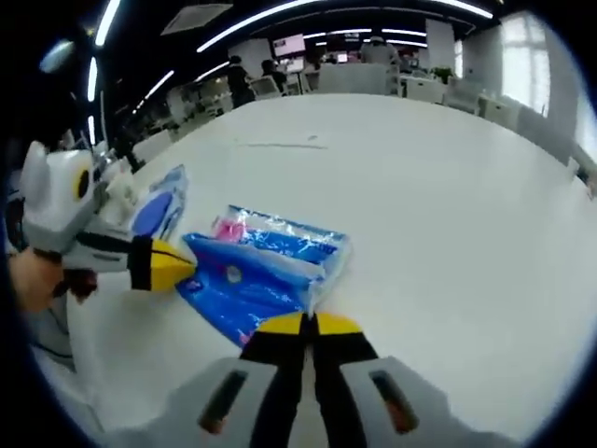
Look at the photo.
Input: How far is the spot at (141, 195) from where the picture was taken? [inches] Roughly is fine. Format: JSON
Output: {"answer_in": 12}
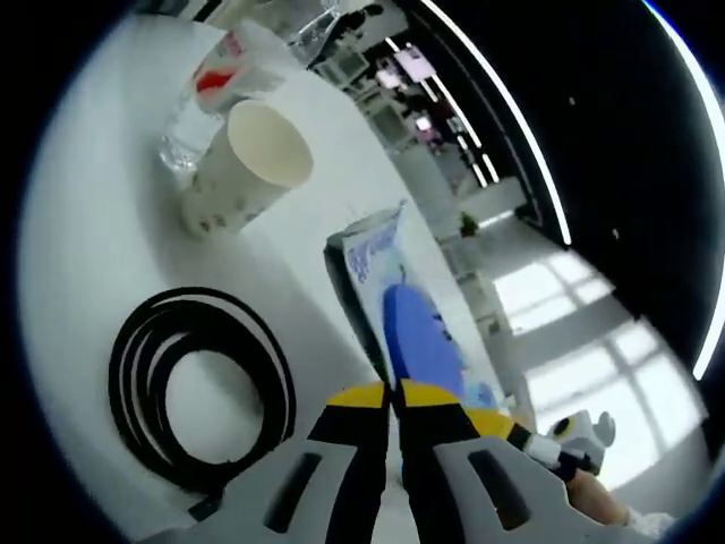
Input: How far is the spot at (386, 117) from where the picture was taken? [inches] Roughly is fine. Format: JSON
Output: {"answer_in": 75}
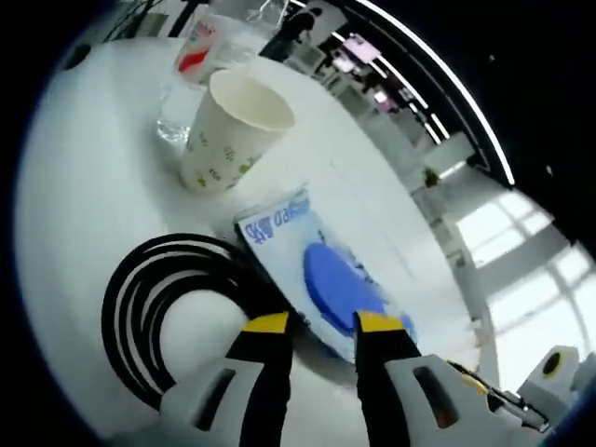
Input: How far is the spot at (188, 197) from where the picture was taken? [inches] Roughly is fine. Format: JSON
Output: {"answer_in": 5}
